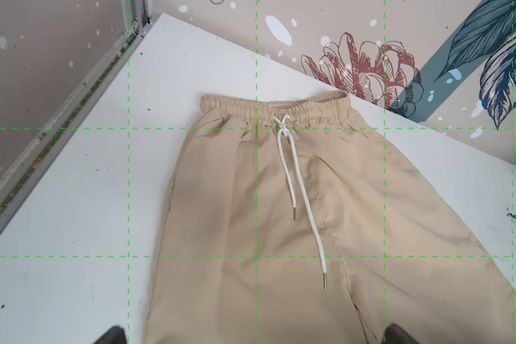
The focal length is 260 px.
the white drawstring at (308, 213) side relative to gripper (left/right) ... Right.
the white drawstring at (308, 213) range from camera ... 15.7 inches.
